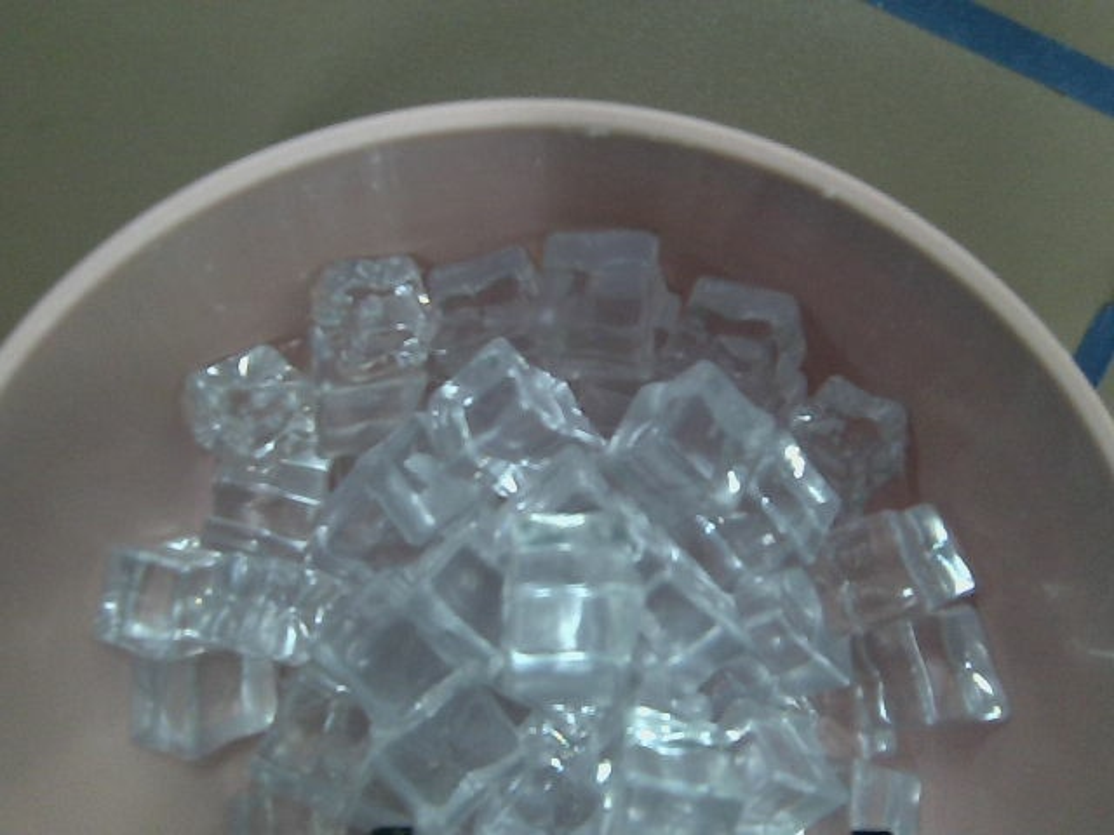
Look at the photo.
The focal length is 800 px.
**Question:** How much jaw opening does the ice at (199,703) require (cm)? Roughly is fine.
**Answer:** 3 cm.

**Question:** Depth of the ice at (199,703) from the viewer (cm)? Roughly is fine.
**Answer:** 17 cm.

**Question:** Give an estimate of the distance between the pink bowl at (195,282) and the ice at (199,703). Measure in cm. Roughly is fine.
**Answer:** 9 cm.

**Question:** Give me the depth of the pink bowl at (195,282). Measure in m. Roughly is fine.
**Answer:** 0.13 m.

